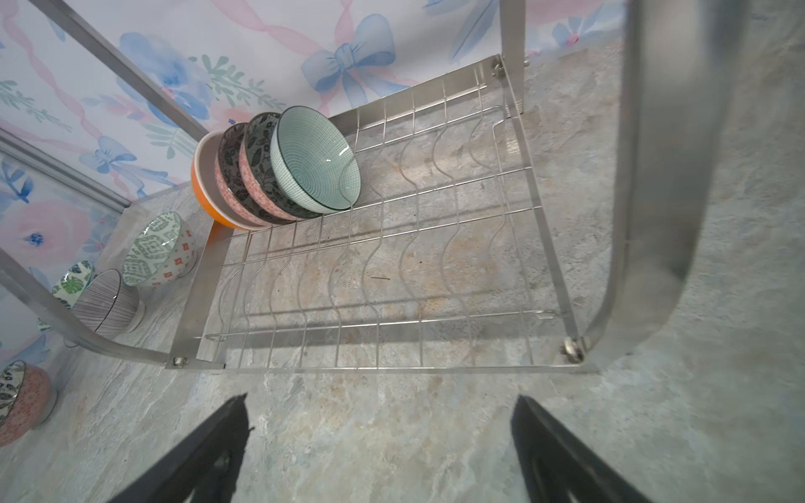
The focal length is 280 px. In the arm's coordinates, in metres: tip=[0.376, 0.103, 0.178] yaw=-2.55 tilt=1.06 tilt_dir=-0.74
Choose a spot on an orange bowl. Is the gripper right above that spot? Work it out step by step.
Orange bowl: pixel (202, 168)
Spot straight below the gripper: (459, 422)
Error right in the image ≈ -0.213 m
Error up in the image ≈ 0.223 m
Image right, in the arm's axes = (cos(yaw), sin(yaw)) = (cos(-2.55), sin(-2.55)) = (-0.830, -0.558)
Image up, in the arm's axes = (-sin(yaw), cos(yaw)) = (0.558, -0.830)
Move = error right × image right + error up × image up = -0.213 × (-0.830, -0.558) + 0.223 × (0.558, -0.830) = (0.301, -0.066) m
Goal = tip + move = (0.376, 0.103) + (0.301, -0.066) = (0.677, 0.037) m
Distance to move = √(0.301² + (-0.066)²) = 0.308 m
Lined up (within 0.02 m)? 0.308 ≥ 0.02, so no
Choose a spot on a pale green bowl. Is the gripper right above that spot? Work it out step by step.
Pale green bowl: pixel (314, 163)
Spot straight below the gripper: (459, 422)
Error right in the image ≈ -0.116 m
Error up in the image ≈ 0.248 m
Image right, in the arm's axes = (cos(yaw), sin(yaw)) = (cos(-2.55), sin(-2.55)) = (-0.830, -0.558)
Image up, in the arm's axes = (-sin(yaw), cos(yaw)) = (0.558, -0.830)
Move = error right × image right + error up × image up = -0.116 × (-0.830, -0.558) + 0.248 × (0.558, -0.830) = (0.235, -0.141) m
Goal = tip + move = (0.376, 0.103) + (0.235, -0.141) = (0.611, -0.038) m
Distance to move = √(0.235² + (-0.141)²) = 0.274 m
Lined up (within 0.02 m)? 0.274 ≥ 0.02, so no
